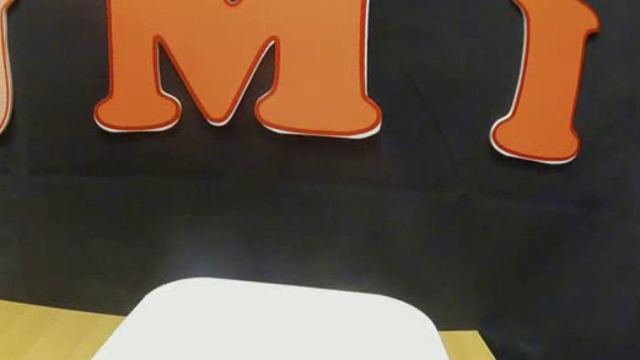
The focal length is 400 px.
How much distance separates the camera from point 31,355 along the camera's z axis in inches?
16.34

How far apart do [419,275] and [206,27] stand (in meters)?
0.47

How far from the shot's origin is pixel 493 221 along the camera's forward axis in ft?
1.77

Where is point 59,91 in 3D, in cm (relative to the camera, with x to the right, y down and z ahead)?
(-31.3, -14.5, 40.9)

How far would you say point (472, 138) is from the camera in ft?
1.60

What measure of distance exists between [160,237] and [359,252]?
0.28 meters

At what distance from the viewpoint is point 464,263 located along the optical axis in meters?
0.57

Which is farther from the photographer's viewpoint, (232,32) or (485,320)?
(485,320)

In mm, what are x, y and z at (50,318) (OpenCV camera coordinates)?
(-460, 260, 522)

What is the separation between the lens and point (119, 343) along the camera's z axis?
17.5 cm

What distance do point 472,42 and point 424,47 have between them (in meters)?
0.07

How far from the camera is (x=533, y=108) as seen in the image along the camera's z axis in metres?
0.47

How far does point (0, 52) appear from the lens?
1.223 feet

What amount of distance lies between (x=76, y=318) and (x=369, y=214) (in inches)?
20.57

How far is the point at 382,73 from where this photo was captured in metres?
0.45

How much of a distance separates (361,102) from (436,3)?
176 millimetres

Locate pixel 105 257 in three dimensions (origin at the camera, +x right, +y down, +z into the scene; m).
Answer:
(-0.320, 0.124, 0.515)

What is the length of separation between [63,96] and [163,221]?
237mm

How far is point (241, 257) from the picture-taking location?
1.722 ft

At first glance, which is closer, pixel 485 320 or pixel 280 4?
pixel 280 4
